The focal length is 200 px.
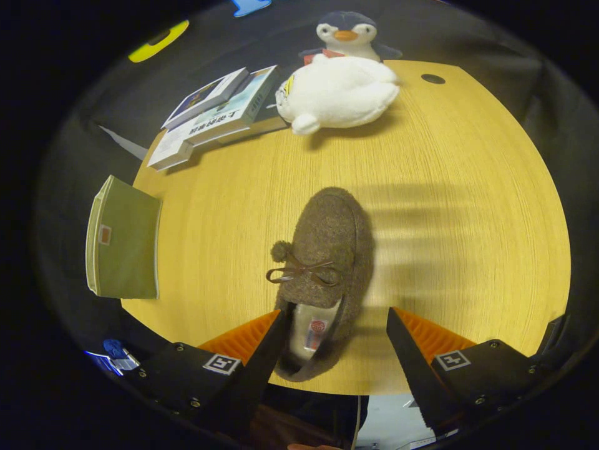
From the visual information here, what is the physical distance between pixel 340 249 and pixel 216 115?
1.226ft

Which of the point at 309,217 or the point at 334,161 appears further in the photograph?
the point at 334,161

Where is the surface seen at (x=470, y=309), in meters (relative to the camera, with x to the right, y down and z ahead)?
(0.196, 0.116, 0.158)

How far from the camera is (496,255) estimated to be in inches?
6.33

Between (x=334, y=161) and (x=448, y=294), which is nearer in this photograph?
(x=448, y=294)

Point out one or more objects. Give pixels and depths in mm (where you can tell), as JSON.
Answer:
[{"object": "brown slipper", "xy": [324, 262], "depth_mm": 170}, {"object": "white plush toy", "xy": [336, 94], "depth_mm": 202}, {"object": "penguin toy", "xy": [346, 34]}]

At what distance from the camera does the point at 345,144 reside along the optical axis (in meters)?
0.278

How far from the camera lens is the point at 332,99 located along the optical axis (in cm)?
20.9

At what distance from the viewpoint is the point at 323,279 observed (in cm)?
16.6

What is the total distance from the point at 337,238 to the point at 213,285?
0.240 metres

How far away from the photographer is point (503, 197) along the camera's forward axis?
0.562ft

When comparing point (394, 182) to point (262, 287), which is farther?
point (262, 287)

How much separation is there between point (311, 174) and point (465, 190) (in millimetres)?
215

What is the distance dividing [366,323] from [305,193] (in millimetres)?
209

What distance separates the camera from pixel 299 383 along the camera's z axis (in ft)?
0.702

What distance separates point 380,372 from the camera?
0.179 metres

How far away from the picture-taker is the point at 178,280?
0.343m

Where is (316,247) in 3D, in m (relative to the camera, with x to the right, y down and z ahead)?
(0.015, 0.023, 0.178)
